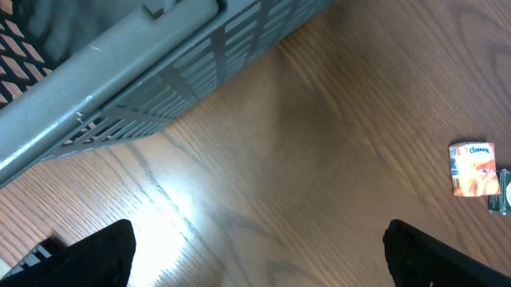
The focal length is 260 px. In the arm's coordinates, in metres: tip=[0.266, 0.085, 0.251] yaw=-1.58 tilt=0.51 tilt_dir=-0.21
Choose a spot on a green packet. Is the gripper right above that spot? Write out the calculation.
Green packet: at (499, 202)
Going straight down, the gripper lands at: (235, 176)
Offset right in the picture: about 0.379 m
Offset up in the picture: about -0.033 m
Picture right, in the arm's axes = (cos(yaw), sin(yaw)) = (cos(-1.58), sin(-1.58)) = (-0.009, -1.000)
Picture up, in the arm's axes = (-sin(yaw), cos(yaw)) = (1.000, -0.009)
Move = offset right * picture right + offset up * picture up = 0.379 * (-0.009, -1.000) + (-0.033) * (1.000, -0.009) = (-0.036, -0.379) m
Target = tip + move = (0.266, 0.085) + (-0.036, -0.379) = (0.230, -0.294) m
Distance to move = sqrt((-0.036)^2 + (-0.379)^2) = 0.381 m
Lined up (within 0.02 m)? 0.381 >= 0.02, so no
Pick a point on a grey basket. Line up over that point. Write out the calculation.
Grey basket: at (148, 68)
Going straight down, the gripper lands at: (235, 176)
Offset right in the picture: about -0.050 m
Offset up in the picture: about 0.070 m
Picture right, in the arm's axes = (cos(yaw), sin(yaw)) = (cos(-1.58), sin(-1.58)) = (-0.009, -1.000)
Picture up, in the arm's axes = (-sin(yaw), cos(yaw)) = (1.000, -0.009)
Move = offset right * picture right + offset up * picture up = -0.050 * (-0.009, -1.000) + 0.070 * (1.000, -0.009) = (0.070, 0.049) m
Target = tip + move = (0.266, 0.085) + (0.070, 0.049) = (0.336, 0.134) m
Distance to move = sqrt(0.070^2 + 0.049^2) = 0.085 m
Already lined up (within 0.02 m)? 0.085 >= 0.02, so no
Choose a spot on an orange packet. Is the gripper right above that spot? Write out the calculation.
Orange packet: at (473, 155)
Going straight down, the gripper lands at: (235, 176)
Offset right in the picture: about 0.326 m
Offset up in the picture: about 0.034 m
Picture right, in the arm's axes = (cos(yaw), sin(yaw)) = (cos(-1.58), sin(-1.58)) = (-0.009, -1.000)
Picture up, in the arm's axes = (-sin(yaw), cos(yaw)) = (1.000, -0.009)
Move = offset right * picture right + offset up * picture up = 0.326 * (-0.009, -1.000) + 0.034 * (1.000, -0.009) = (0.031, -0.326) m
Target = tip + move = (0.266, 0.085) + (0.031, -0.326) = (0.297, -0.241) m
Distance to move = sqrt(0.031^2 + (-0.326)^2) = 0.327 m
Lined up (within 0.02 m)? 0.327 >= 0.02, so no
